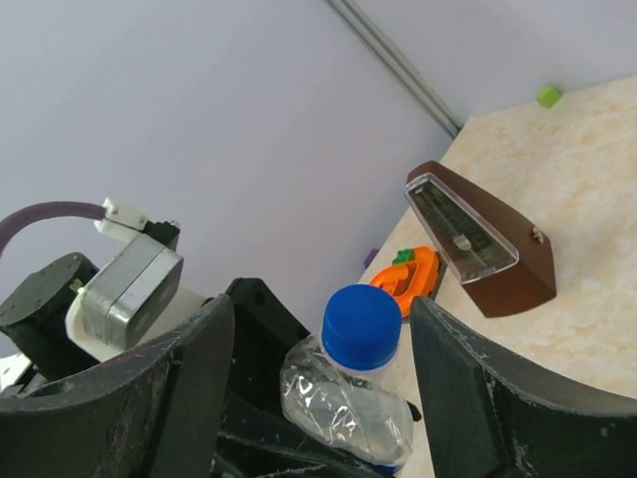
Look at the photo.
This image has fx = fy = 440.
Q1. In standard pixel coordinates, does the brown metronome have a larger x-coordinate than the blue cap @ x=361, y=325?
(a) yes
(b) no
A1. (a) yes

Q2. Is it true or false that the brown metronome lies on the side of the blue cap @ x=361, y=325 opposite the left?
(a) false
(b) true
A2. (b) true

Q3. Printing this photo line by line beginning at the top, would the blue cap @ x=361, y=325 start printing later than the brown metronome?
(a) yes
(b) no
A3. (a) yes

